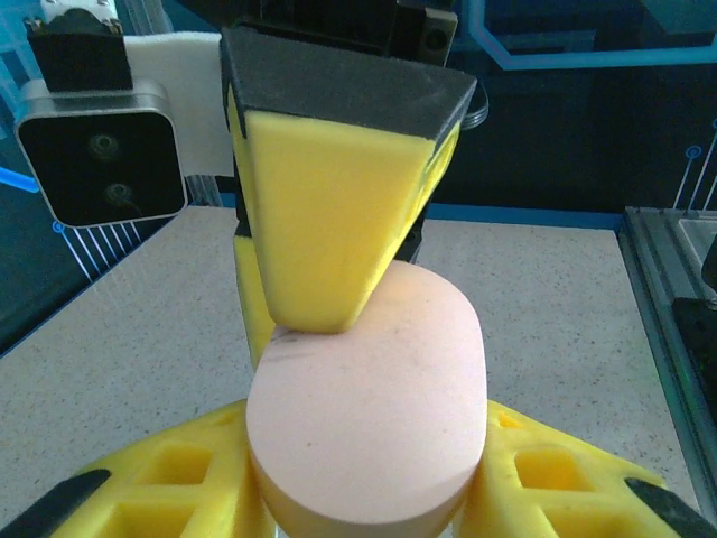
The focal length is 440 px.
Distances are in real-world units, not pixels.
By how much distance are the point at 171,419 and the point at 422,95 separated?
0.421 metres

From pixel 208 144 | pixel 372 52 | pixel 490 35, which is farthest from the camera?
pixel 490 35

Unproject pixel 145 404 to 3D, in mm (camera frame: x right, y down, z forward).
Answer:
(-214, 136, 435)

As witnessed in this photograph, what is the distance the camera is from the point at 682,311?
0.447 metres

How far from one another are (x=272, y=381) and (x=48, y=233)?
0.656 metres

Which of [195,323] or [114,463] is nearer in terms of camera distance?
[114,463]

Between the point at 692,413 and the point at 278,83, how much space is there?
438 millimetres

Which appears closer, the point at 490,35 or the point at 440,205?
the point at 490,35

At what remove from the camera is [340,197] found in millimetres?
76

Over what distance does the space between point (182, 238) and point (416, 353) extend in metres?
0.702

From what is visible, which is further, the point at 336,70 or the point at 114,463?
the point at 336,70

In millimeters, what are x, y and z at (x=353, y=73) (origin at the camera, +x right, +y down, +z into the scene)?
(-1, -40, 90)

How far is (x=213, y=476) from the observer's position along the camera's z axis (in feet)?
0.199

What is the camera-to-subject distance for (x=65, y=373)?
1.579ft

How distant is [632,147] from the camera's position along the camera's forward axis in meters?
0.590

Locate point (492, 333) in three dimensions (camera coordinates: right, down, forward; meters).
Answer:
(0.143, 0.069, 0.464)

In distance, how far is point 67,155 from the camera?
5.01 inches

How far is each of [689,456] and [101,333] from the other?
61.1 cm

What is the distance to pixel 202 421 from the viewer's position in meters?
0.075

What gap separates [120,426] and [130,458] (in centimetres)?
42.0

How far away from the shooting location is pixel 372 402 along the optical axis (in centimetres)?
6.7

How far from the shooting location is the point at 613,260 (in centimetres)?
54.5

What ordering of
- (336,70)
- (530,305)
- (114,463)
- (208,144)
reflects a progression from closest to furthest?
(114,463), (336,70), (208,144), (530,305)
